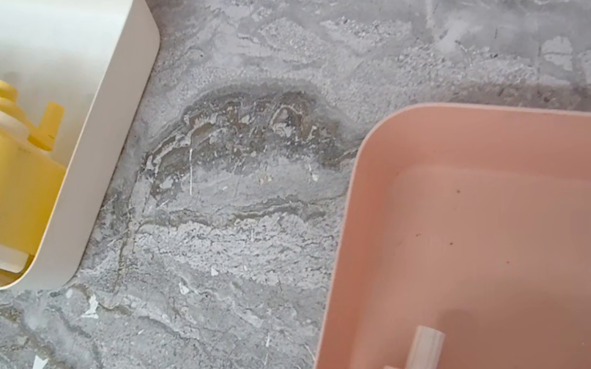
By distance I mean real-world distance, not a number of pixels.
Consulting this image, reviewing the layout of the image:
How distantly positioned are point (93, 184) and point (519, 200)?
0.713 feet

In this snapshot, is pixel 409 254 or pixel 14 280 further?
pixel 14 280

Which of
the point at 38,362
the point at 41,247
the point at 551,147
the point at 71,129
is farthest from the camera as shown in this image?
the point at 71,129

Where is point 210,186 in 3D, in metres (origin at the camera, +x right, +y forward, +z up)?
(-0.049, 0.273, -0.002)

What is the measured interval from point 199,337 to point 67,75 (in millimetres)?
191

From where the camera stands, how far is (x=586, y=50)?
0.246 metres

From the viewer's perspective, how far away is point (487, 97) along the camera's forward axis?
0.250m

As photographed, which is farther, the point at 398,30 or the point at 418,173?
the point at 398,30

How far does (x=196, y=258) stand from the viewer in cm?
26.0

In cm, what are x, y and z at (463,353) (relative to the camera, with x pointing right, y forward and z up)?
(7.0, 21.0, -6.8)

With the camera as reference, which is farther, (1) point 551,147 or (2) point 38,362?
(2) point 38,362

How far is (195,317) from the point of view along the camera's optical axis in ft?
0.817

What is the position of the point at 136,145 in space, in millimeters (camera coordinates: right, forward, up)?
(-98, 295, 21)

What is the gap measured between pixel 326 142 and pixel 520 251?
0.335 ft

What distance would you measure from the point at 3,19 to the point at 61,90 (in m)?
0.090

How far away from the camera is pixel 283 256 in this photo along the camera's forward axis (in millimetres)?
248

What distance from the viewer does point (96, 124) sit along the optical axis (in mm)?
266

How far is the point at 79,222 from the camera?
267 millimetres

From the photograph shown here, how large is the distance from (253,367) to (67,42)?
24.1 cm

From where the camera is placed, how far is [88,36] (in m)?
0.330

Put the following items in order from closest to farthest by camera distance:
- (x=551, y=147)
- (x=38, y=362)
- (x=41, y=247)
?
(x=551, y=147) < (x=41, y=247) < (x=38, y=362)

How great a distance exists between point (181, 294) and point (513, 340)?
159 millimetres

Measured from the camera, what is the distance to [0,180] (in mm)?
226
